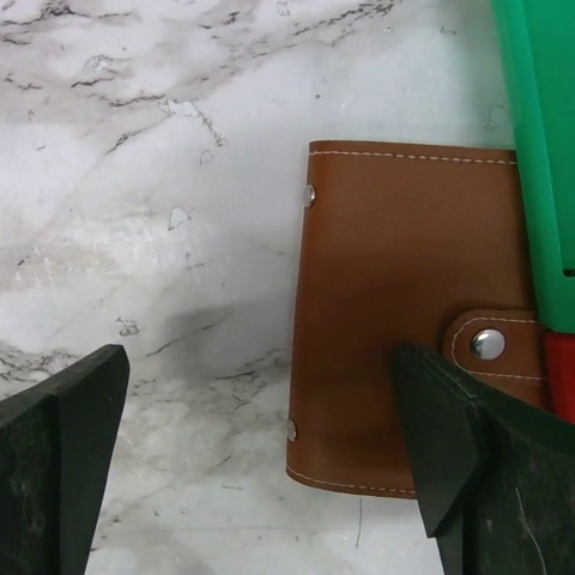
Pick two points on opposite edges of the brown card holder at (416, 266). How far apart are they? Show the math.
True size ≈ 6.8 cm
Edge pixels: (295, 315), (541, 327)
Apparent size = √((541 − 295)² + (327 − 315)²) = 246 px
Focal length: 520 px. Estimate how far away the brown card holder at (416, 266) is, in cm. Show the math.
Depth = focal length × true size / apparent size = 520 × 6.8 / 246 = 14.4 cm
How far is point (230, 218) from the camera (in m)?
0.164
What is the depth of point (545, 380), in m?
0.142
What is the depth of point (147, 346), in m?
0.173
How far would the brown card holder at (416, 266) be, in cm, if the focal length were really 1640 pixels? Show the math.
Depth = focal length × true size / apparent size = 1640 × 6.8 / 246 = 45.3 cm
